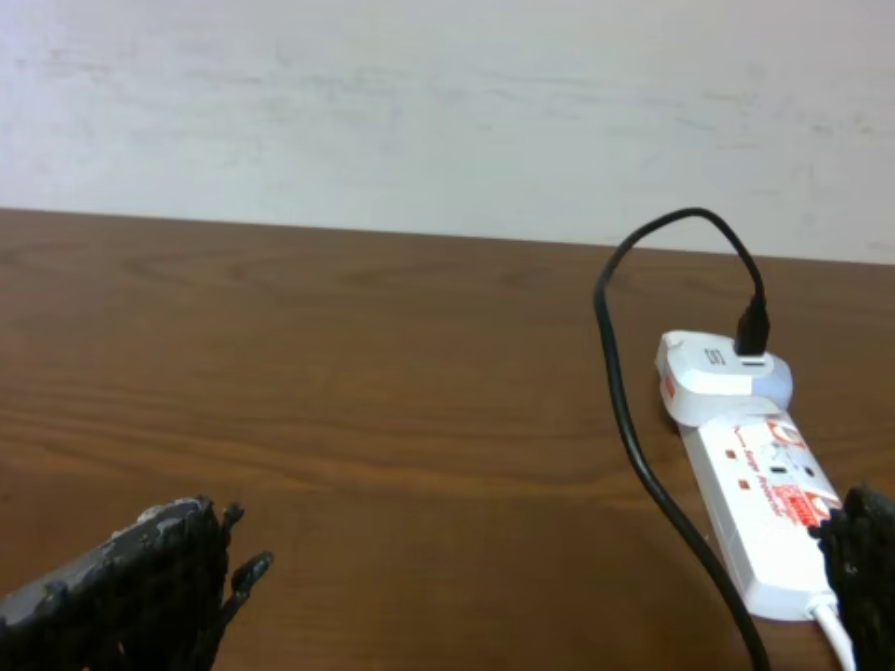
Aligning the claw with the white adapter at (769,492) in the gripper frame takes 12.8 centimeters right and 13.2 centimeters down.
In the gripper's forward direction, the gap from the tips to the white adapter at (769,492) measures 17.6 centimeters.
